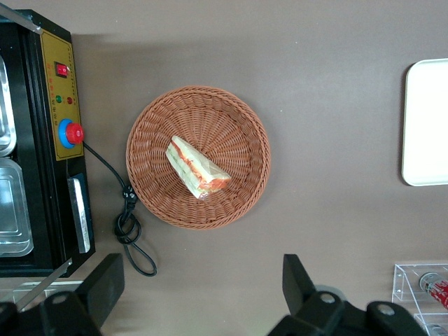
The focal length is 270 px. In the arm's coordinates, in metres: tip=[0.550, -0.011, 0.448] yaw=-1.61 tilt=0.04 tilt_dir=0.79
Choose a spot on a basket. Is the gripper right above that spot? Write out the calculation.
Basket: at (245, 119)
Where the gripper would land: (224, 168)
Error right in the picture ≈ 0.042 m
Error up in the picture ≈ 0.102 m
Picture right, in the arm's axes = (cos(yaw), sin(yaw)) = (cos(-1.61), sin(-1.61)) = (-0.039, -0.999)
Picture up, in the arm's axes = (-sin(yaw), cos(yaw)) = (0.999, -0.039)
Move = error right · picture right + error up · picture up = 0.042 · (-0.039, -0.999) + 0.102 · (0.999, -0.039) = (0.100, -0.046) m
Target = tip + move = (0.550, -0.011) + (0.100, -0.046) = (0.650, -0.057) m
Length of the move = √(0.100² + (-0.046)²) = 0.110 m
Lined up (within 0.02 m)? 0.110 ≥ 0.02, so no
